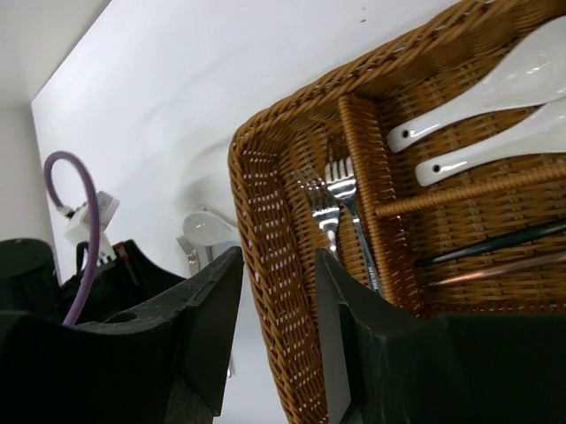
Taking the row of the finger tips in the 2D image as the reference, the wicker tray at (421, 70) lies above it.
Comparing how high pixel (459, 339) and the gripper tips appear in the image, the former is lower.
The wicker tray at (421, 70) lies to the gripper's right.
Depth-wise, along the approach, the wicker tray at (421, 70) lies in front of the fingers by 145mm.
